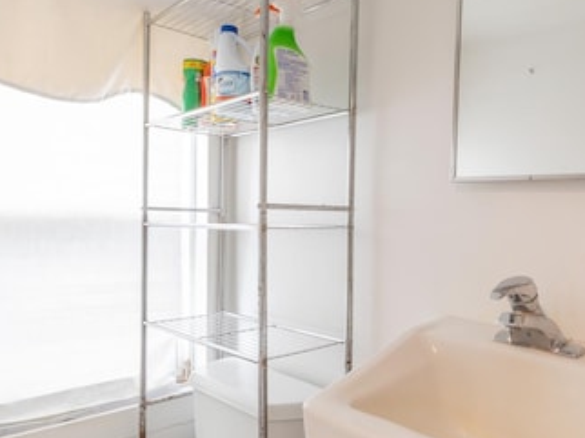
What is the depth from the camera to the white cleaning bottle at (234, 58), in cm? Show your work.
Opposite edges: (228, 23), (231, 100)
Actual size parallel to the image plane ≈ 19.3 cm
Size in the image = √((231 − 228)² + (100 − 23)²) = 77 px
Focal length ≈ 490 px
Depth = focal length × actual size ÷ size in the image = 490 × 19.3 ÷ 77 = 122.8 cm
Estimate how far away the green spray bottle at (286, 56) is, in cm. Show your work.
Opposite edges: (284, 11), (284, 101)
Actual size parallel to the image plane ≈ 21.5 cm
Size in the image = 101 − 11 = 90 px
Depth = focal length × actual size ÷ size in the image = 490 × 21.5 ÷ 90 = 117.1 cm
